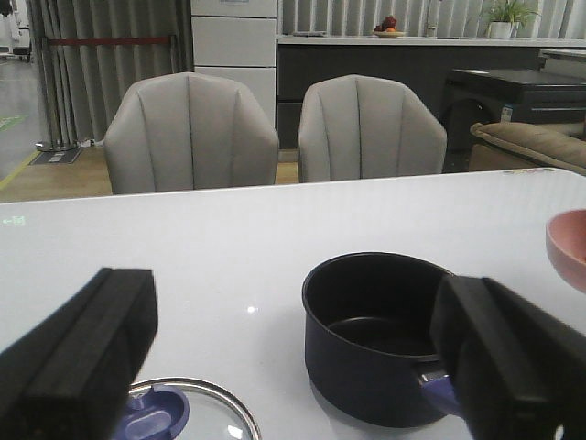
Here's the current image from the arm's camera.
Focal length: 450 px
Q: whats closer to the camera point [500, 327] or point [233, 250]
A: point [500, 327]
Q: Need depth of point [451, 256] from the camera. I need it in centimeters. Roughly is fine.
A: 69
Q: depth of point [374, 93] relative to point [468, 226], how much more
I need it in centimeters. Roughly is fine.
A: 67
Q: From the camera, how far is point [375, 139] (centimeters)? Roughly is fine.
A: 146
Q: Depth to point [399, 111], please. I need it in centimeters. Roughly is fine.
A: 144
